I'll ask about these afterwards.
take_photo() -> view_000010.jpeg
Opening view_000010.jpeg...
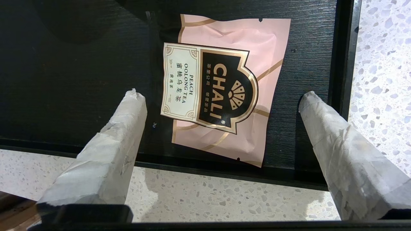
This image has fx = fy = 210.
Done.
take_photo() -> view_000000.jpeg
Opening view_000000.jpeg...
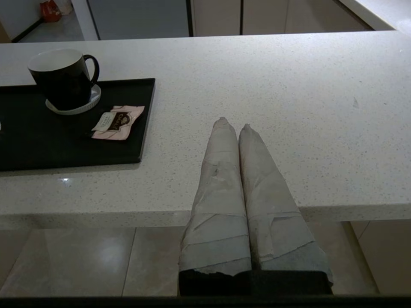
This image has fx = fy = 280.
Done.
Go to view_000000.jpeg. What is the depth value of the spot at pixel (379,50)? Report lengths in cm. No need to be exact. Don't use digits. Sixty-six centimetres.
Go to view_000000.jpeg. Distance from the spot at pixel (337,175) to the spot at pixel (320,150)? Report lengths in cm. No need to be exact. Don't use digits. Five centimetres.
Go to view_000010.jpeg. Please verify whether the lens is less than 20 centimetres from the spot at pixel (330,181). Yes.
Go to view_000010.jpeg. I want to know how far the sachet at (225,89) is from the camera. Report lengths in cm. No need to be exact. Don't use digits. Thirteen centimetres.
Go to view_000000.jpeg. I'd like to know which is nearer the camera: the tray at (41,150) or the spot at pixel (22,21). The tray at (41,150).
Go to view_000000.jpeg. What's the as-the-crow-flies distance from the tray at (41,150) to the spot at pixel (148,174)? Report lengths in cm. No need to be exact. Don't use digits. Nineteen centimetres.
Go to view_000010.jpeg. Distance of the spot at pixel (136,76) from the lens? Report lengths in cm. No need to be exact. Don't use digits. Sixteen centimetres.
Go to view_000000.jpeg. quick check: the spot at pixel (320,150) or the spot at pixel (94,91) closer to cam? The spot at pixel (320,150).
